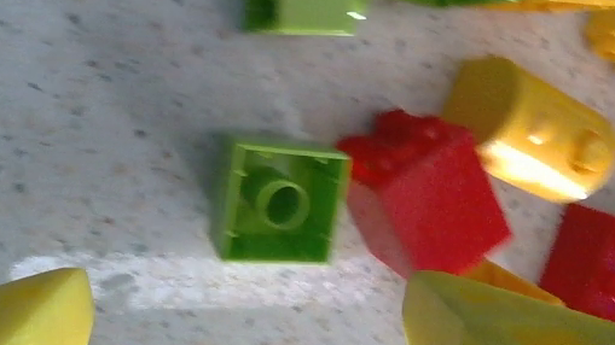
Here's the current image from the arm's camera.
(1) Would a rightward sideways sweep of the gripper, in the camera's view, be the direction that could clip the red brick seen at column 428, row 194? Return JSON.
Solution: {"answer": "yes"}
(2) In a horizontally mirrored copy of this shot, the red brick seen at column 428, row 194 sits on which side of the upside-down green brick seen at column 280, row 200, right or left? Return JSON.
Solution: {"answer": "left"}
